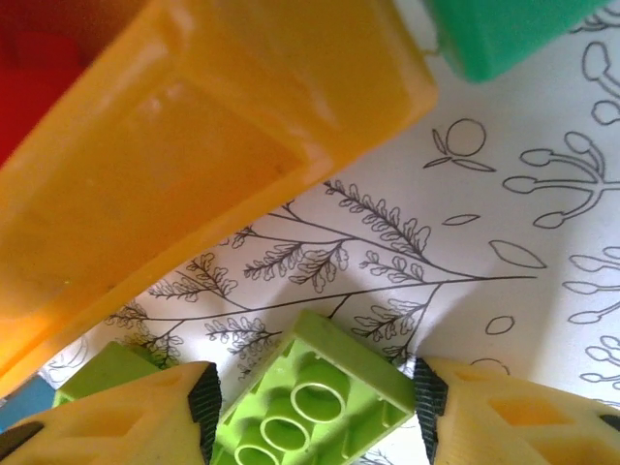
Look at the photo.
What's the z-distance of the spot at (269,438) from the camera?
approx. 9.7 cm
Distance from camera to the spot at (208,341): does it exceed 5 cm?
yes
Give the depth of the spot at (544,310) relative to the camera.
approx. 7.7 cm
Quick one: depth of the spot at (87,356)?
approx. 12.3 cm
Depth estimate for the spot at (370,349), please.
approx. 9.2 cm
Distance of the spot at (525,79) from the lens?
approx. 6.2 cm
